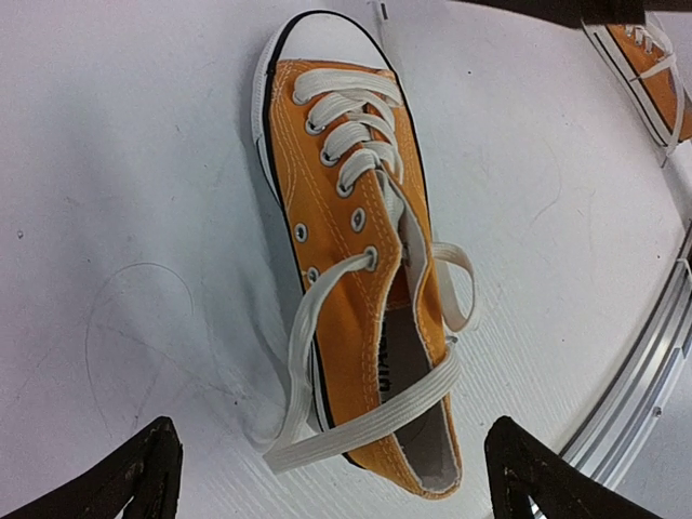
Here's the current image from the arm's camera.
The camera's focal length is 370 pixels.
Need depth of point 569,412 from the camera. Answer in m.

0.232 meters.

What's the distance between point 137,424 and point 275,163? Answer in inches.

5.9 inches.

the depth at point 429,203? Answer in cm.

22.0 centimeters.

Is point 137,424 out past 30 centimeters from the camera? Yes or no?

No.

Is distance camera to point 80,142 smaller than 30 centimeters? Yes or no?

Yes.

